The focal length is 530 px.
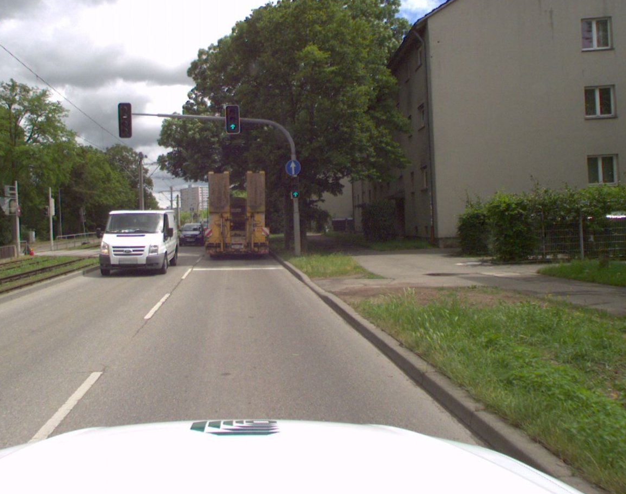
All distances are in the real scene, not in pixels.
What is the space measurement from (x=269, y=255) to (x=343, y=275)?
30.9 ft

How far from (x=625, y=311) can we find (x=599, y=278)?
3.80 meters

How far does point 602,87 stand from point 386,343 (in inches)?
842

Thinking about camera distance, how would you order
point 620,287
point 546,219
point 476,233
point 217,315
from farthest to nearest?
1. point 476,233
2. point 546,219
3. point 620,287
4. point 217,315

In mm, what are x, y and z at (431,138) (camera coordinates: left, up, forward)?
(-4840, 4614, 23407)

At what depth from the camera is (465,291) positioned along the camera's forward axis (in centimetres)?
1044

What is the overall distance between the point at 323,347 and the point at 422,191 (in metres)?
19.8

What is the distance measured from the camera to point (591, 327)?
691cm

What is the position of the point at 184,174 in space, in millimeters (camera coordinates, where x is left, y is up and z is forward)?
(7553, 4147, 29554)

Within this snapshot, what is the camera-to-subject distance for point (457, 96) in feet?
75.0

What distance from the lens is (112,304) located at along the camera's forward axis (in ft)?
31.5

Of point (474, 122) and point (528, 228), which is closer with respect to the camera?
point (528, 228)

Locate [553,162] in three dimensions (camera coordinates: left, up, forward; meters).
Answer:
(-9.45, 3.47, 23.19)

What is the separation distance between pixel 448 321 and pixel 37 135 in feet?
165

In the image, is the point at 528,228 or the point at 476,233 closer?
the point at 528,228

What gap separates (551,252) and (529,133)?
7.96 m

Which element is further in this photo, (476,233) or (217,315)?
(476,233)

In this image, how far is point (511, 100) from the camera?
2301 centimetres

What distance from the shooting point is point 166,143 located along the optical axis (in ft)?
96.0

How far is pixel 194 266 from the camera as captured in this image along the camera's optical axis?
1780 centimetres

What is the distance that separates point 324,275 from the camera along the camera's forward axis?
14163 mm

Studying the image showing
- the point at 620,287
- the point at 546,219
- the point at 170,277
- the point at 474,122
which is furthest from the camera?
the point at 474,122

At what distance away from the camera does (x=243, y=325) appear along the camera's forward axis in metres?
7.88
